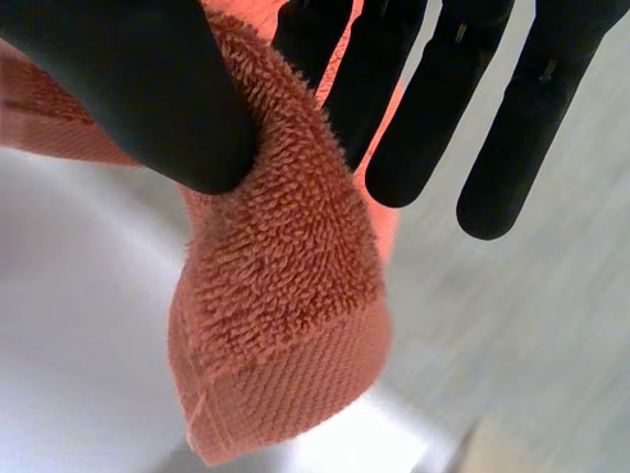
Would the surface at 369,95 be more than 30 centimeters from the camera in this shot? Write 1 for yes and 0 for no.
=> 0
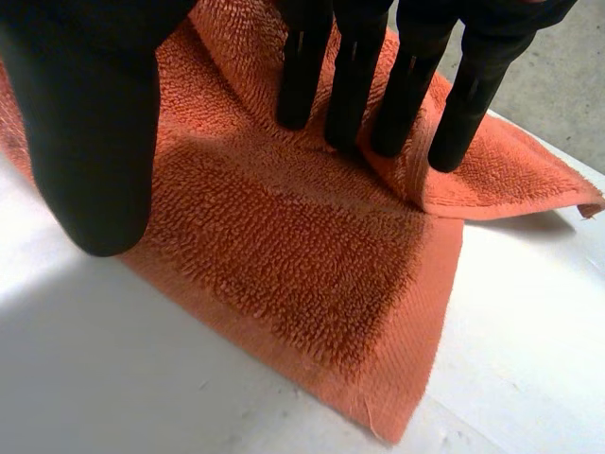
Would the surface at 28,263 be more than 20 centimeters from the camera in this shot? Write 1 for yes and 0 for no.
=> 0
